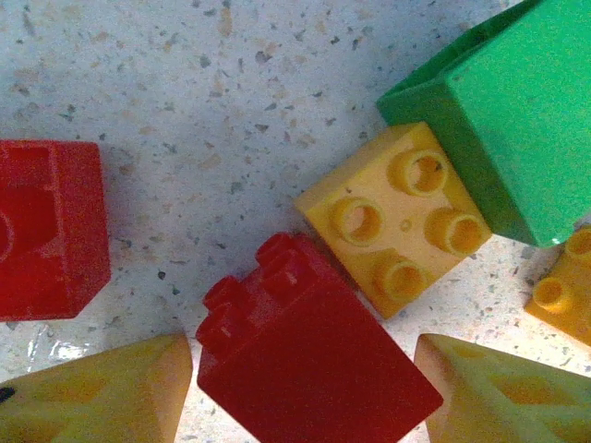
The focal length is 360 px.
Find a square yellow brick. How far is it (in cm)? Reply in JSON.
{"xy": [397, 217], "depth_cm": 7.5}
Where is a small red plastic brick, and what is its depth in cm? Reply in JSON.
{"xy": [314, 346], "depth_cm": 6.7}
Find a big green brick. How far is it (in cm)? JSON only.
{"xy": [503, 111], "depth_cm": 6.2}
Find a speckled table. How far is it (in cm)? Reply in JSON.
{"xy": [186, 83], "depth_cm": 8.2}
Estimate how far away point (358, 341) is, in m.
0.068
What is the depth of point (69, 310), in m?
0.064
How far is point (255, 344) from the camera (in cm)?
6.5
